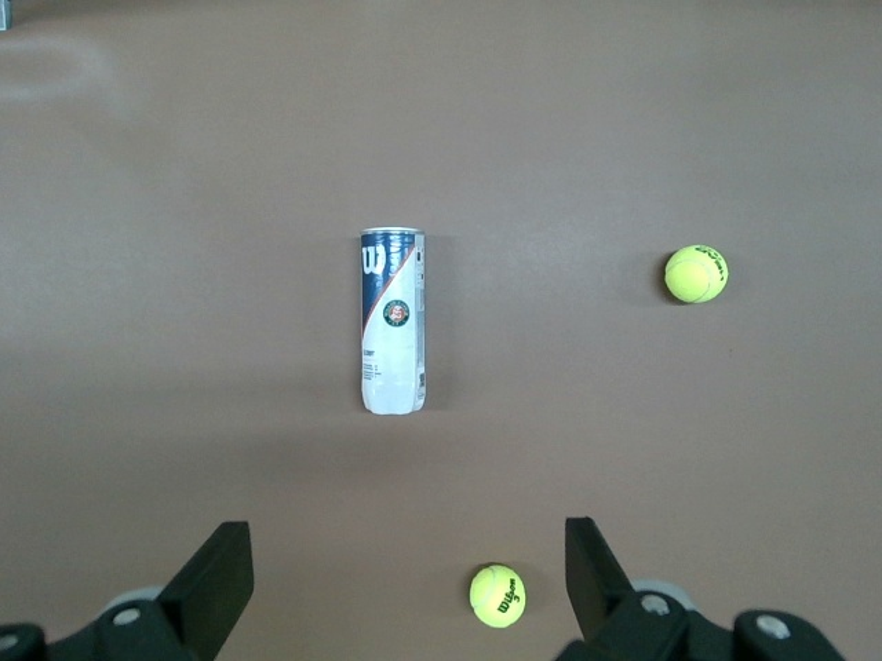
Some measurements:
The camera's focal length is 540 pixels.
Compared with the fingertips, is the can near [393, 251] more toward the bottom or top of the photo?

top

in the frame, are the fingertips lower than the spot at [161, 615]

no

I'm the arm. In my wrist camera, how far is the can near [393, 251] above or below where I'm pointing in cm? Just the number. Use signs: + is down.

-9.9

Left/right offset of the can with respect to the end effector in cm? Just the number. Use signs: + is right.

-4.0

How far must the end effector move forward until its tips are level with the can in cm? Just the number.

42.7

